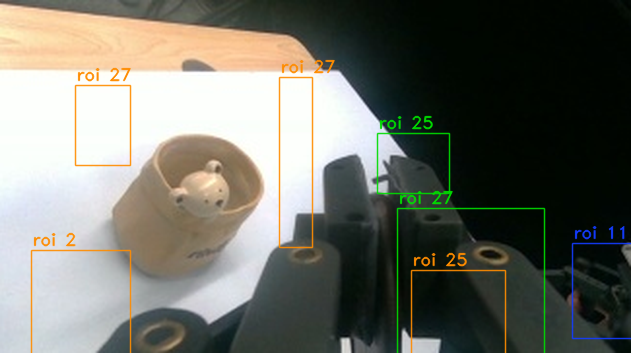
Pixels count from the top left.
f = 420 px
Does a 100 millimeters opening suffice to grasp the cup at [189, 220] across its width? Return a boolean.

True

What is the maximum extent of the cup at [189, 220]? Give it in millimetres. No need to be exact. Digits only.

106

